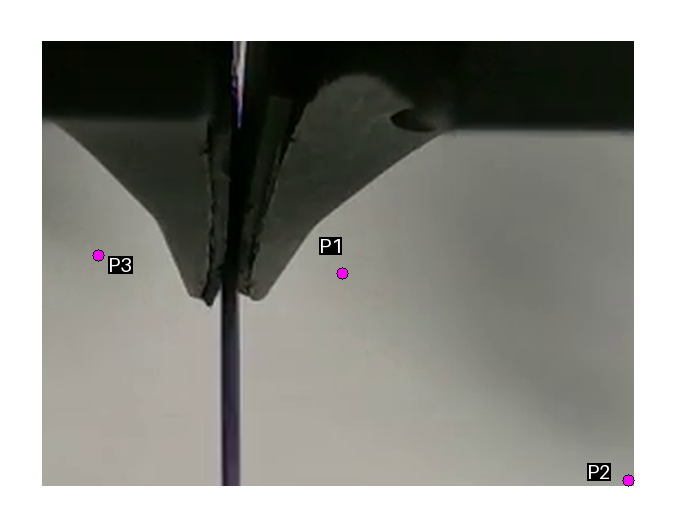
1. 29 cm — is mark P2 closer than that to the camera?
nope
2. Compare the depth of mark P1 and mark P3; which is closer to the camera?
mark P3
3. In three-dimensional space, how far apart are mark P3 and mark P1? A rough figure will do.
9 cm
